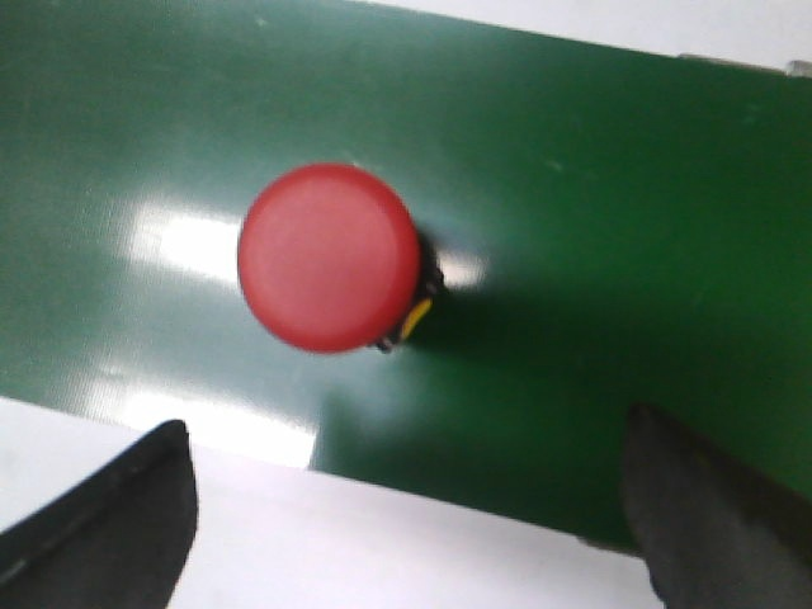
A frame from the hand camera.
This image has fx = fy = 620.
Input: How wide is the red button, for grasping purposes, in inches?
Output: Roughly 1.3 inches.
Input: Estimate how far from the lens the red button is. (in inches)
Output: Roughly 4.2 inches.
